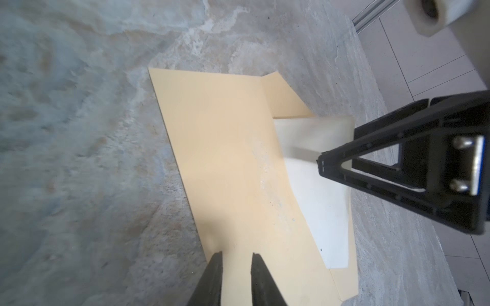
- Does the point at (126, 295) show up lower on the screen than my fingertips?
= yes
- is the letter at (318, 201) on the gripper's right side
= yes
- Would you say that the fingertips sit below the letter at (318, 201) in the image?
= yes
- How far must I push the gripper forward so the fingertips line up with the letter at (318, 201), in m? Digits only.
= 0.072
